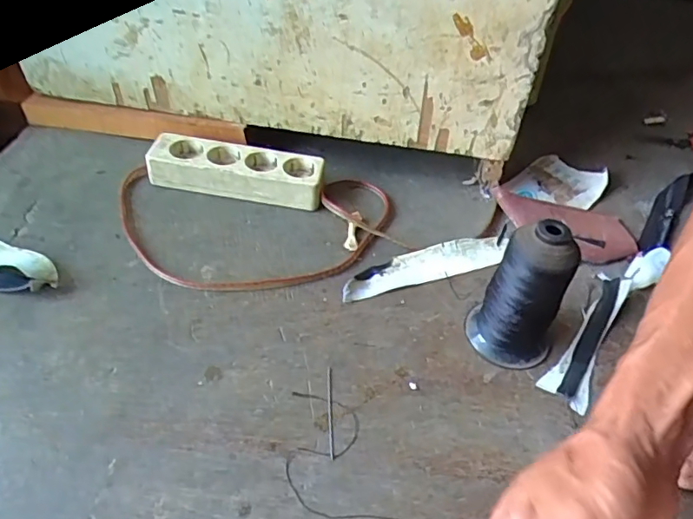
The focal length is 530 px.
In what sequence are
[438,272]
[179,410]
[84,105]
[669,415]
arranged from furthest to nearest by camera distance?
[84,105] → [438,272] → [179,410] → [669,415]

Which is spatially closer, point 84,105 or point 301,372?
point 301,372

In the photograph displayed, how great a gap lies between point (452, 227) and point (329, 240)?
0.487ft

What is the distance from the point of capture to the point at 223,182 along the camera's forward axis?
1.937 ft

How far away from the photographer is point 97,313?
1.601 ft

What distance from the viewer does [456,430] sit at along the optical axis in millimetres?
438

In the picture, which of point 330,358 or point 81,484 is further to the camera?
point 330,358

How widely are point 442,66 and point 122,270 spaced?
1.278ft

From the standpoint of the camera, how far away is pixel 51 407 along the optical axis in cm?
42.0

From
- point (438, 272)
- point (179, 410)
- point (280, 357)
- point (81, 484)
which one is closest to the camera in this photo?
point (81, 484)

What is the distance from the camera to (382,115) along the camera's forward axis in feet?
1.986

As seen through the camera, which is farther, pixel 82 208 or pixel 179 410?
pixel 82 208

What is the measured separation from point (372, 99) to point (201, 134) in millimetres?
208

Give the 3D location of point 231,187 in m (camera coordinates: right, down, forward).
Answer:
(-0.129, -0.080, 0.594)

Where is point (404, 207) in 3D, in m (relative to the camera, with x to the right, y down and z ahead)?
(0.069, -0.061, 0.627)

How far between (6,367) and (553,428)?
460mm

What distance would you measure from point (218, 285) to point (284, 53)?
0.255 metres

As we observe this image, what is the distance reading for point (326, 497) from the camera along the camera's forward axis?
392mm

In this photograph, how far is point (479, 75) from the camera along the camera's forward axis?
21.84 inches

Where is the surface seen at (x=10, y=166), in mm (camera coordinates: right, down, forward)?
(-395, -110, 622)

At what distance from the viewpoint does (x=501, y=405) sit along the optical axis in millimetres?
455

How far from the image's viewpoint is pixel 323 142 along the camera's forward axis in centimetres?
63.4

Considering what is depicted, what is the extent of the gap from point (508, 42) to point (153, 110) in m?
0.415
